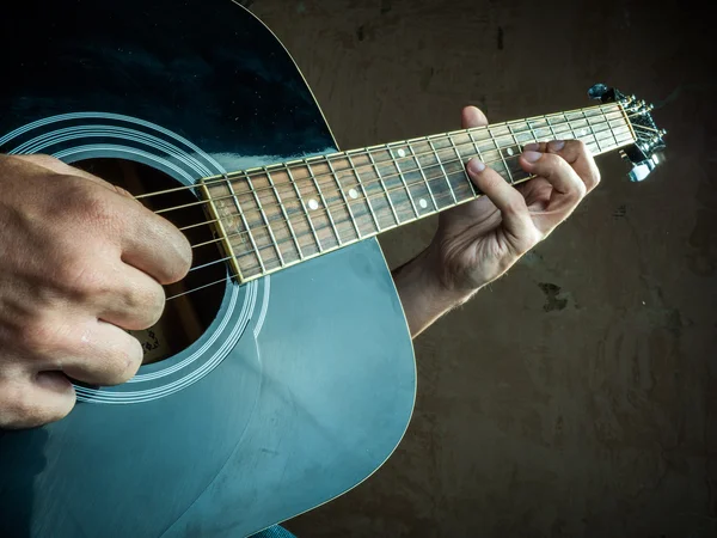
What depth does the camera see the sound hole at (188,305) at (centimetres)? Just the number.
49.2
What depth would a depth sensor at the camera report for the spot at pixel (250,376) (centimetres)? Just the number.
47.5
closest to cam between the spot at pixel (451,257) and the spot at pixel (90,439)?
spot at pixel (90,439)
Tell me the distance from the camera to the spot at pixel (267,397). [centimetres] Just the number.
48.0
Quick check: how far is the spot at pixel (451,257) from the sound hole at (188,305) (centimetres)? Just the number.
20.5
